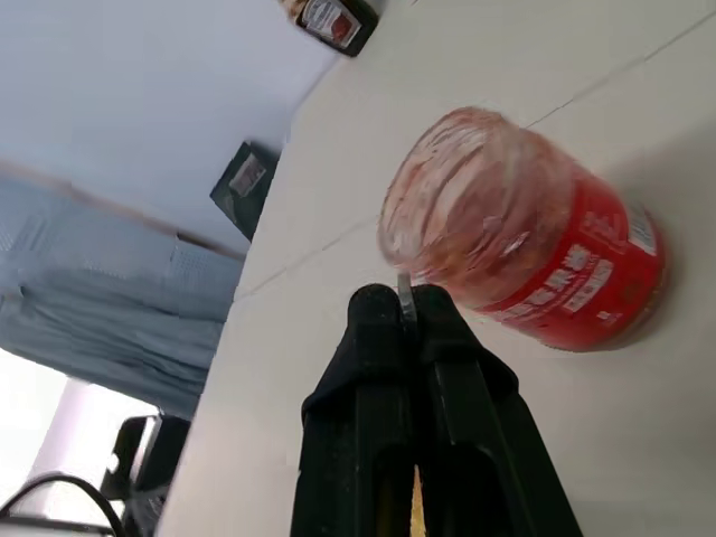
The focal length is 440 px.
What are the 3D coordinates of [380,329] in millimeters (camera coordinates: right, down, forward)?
(5, 11, 77)

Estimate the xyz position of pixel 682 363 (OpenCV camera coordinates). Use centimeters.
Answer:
(10.2, 2.9, 13.5)

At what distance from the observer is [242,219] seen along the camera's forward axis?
1.174 meters

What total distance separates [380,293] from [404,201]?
68 millimetres

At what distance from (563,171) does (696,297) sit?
0.063 metres

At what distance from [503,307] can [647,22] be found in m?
0.158

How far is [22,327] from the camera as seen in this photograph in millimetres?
1148

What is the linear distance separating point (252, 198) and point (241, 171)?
8.0cm

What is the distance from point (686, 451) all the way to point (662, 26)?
17.1 cm

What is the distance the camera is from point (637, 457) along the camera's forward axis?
134 mm

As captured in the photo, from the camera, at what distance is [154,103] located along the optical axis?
0.889 m

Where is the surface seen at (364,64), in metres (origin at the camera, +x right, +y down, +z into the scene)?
(0.015, -0.258, 0.555)

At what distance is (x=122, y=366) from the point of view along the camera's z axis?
4.050ft

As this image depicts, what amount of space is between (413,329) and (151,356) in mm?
1359

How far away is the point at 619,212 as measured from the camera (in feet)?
0.439

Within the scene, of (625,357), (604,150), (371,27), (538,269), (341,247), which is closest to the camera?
(538,269)

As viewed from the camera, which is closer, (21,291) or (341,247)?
(341,247)

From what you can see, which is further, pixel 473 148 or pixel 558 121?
pixel 558 121

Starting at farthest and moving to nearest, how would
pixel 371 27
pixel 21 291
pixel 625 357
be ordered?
1. pixel 21 291
2. pixel 371 27
3. pixel 625 357

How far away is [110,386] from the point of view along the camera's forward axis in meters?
1.212

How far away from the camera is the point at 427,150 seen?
15.1cm

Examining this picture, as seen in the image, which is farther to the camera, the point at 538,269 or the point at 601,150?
the point at 601,150

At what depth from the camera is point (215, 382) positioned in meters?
0.608
